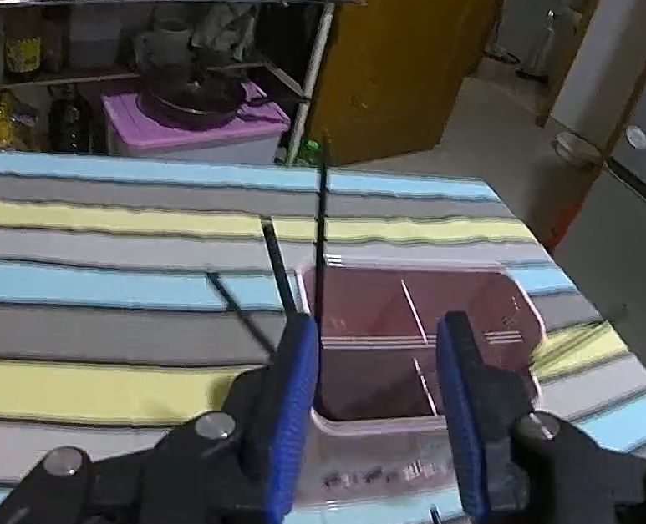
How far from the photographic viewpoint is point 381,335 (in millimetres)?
342

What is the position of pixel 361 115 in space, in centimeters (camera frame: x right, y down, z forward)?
(14.2, -55.2, 188.5)

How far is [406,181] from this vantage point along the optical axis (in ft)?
2.24

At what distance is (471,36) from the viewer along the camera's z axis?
6.371ft

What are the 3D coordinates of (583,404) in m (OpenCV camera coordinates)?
(0.235, 0.139, 0.420)

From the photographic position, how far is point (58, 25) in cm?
120.3

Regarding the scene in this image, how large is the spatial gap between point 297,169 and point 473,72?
3.17 meters

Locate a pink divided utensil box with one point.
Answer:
(424, 332)

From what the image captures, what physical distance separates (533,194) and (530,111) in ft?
3.94

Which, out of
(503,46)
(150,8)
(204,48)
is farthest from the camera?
(503,46)

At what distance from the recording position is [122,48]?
139.5 cm

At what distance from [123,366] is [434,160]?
209.3 cm

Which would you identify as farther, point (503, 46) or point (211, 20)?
point (503, 46)

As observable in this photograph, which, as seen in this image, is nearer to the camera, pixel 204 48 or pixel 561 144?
pixel 204 48

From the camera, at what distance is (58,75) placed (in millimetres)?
1279

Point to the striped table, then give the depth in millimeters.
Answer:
[48, 374], 335 millimeters

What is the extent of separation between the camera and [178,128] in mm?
1357

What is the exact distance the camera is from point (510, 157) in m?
2.52

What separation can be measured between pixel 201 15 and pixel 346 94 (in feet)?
1.93
